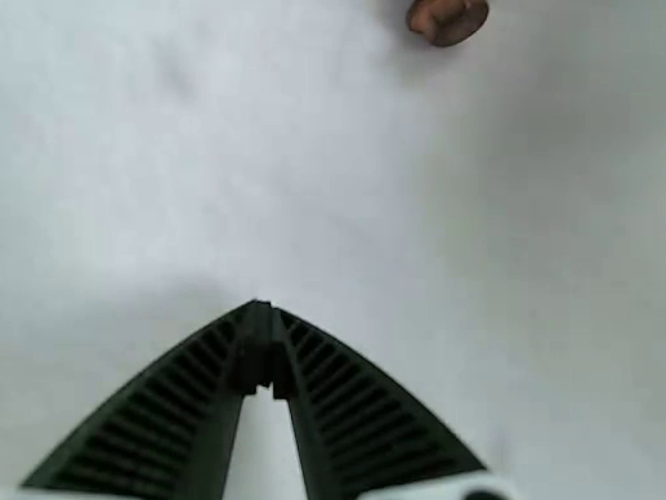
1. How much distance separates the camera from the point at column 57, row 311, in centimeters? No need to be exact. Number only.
14
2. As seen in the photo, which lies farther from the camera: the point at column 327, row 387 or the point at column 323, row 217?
point at column 323, row 217
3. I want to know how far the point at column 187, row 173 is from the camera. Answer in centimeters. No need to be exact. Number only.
15
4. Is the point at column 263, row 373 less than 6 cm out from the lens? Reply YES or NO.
NO
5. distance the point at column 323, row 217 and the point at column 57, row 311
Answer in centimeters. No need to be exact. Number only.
7
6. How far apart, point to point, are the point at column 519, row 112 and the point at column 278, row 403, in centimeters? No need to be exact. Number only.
9
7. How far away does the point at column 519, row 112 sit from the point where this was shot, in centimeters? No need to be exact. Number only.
15
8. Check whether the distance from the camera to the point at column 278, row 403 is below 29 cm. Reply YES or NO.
YES
